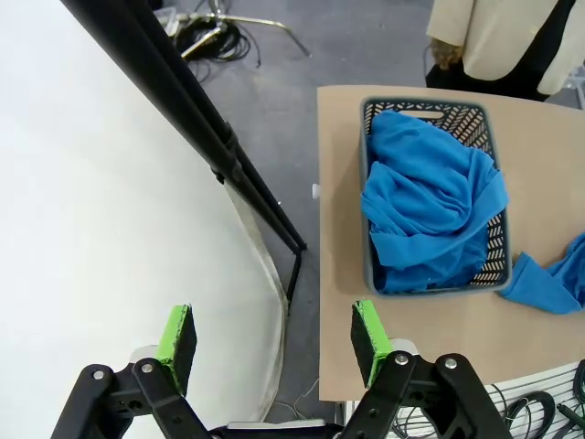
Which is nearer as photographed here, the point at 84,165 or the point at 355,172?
the point at 84,165

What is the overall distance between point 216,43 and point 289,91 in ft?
1.836

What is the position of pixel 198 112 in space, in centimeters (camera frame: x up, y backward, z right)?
(9.1, -26.0, -7.8)

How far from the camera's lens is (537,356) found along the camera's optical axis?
49.1 centimetres

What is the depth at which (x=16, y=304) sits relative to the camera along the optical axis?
24.8 cm

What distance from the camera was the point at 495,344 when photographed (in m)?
0.507

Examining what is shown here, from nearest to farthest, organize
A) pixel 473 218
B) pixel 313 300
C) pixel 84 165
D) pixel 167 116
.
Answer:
pixel 167 116
pixel 473 218
pixel 84 165
pixel 313 300

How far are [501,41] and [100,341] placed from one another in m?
0.978

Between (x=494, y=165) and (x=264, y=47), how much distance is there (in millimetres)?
1565

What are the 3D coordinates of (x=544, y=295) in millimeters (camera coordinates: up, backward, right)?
(-138, -482, 471)

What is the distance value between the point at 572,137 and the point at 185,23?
2.019 m

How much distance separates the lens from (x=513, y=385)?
60.6 centimetres

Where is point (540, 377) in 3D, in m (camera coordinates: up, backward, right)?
(-0.392, -0.598, 0.626)

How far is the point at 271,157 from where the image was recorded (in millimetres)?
1537

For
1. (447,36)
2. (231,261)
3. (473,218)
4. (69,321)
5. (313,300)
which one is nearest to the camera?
(69,321)

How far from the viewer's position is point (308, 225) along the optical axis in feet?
4.801

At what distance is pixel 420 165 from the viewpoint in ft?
1.341

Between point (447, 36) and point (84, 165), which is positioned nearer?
point (84, 165)

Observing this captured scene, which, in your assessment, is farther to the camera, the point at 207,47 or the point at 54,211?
the point at 207,47

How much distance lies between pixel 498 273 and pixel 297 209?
109.1 cm

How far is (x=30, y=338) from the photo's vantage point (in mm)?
254

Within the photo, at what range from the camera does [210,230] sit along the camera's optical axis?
98.3cm

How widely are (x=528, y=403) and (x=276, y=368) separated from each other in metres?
0.986
